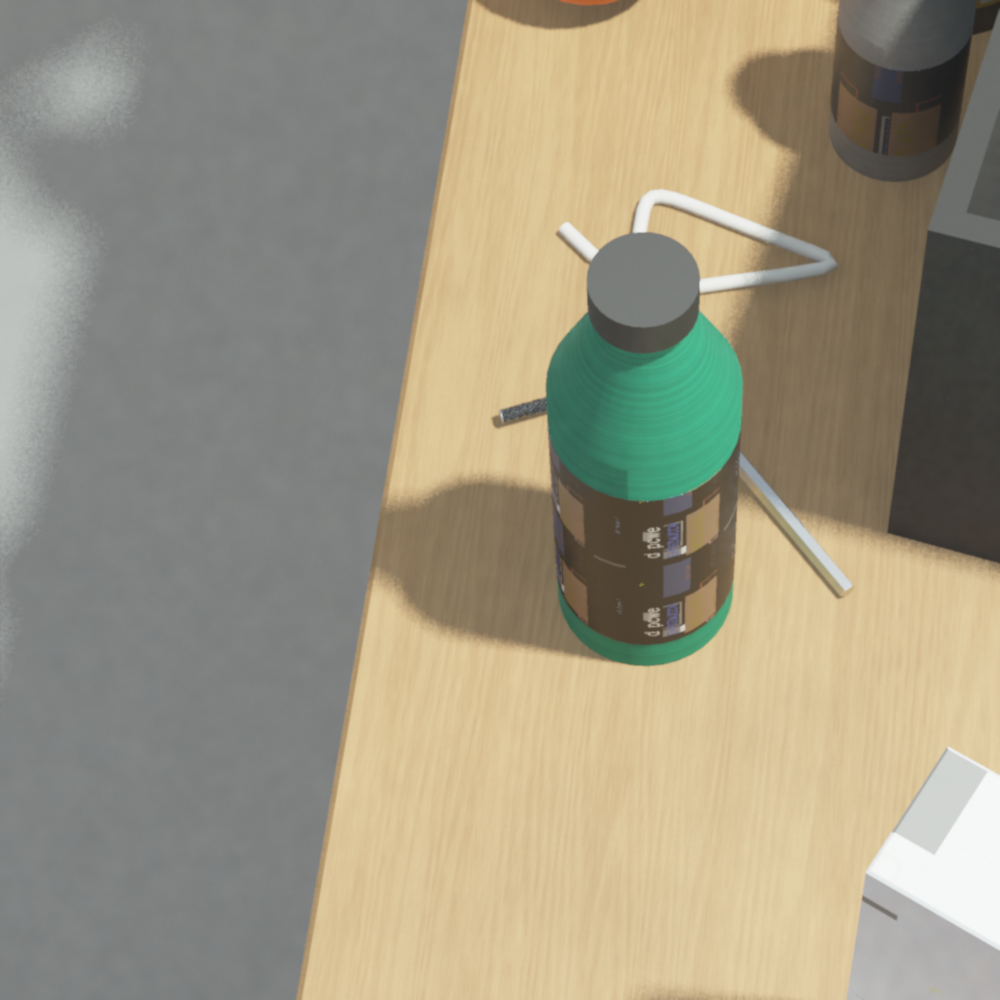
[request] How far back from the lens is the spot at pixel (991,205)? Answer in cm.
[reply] 93
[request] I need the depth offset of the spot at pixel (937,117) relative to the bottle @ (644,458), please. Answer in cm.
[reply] 17
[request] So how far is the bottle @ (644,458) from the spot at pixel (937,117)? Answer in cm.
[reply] 23
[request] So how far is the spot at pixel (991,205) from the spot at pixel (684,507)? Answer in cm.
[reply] 14
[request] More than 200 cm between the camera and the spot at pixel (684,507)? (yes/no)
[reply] no
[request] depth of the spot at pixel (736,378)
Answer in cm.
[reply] 87
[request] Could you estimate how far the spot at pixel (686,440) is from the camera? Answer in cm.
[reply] 86
